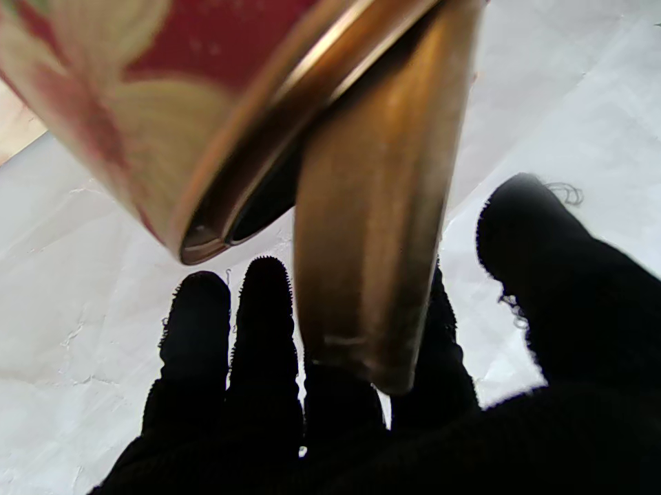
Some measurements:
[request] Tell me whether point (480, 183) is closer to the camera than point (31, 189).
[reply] no
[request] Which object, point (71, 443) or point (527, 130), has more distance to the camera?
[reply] point (527, 130)
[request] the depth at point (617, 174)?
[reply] 0.359 m
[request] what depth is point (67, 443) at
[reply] 0.235 m
